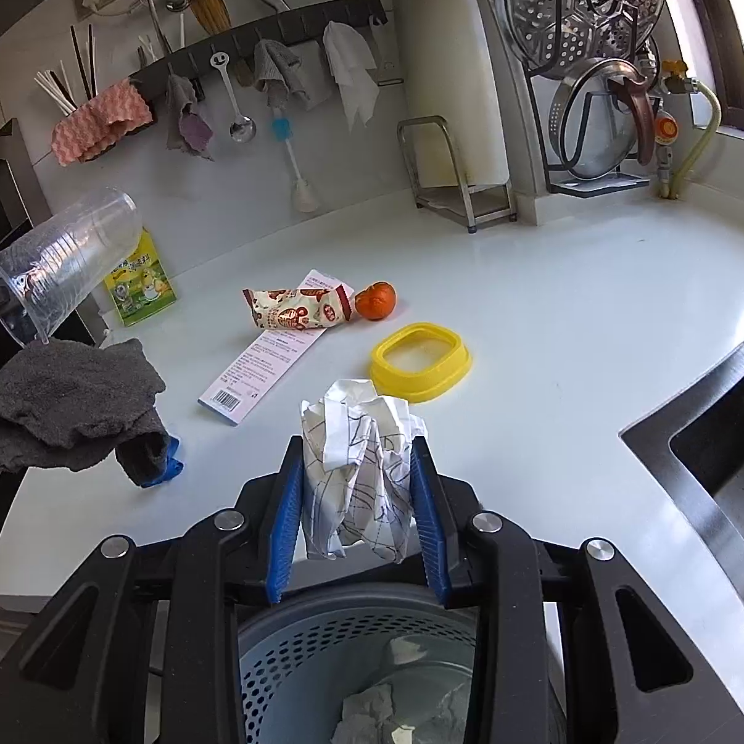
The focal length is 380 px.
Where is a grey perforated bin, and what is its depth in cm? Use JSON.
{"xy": [355, 670], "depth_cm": 29.7}
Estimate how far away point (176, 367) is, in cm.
42.2
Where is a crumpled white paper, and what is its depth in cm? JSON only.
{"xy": [361, 467], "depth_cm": 10.2}
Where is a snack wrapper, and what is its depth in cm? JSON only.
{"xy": [300, 310], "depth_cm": 36.3}
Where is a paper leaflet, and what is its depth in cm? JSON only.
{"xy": [269, 368], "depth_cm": 33.6}
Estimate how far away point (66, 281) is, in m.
0.147
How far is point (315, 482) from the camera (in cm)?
10.3
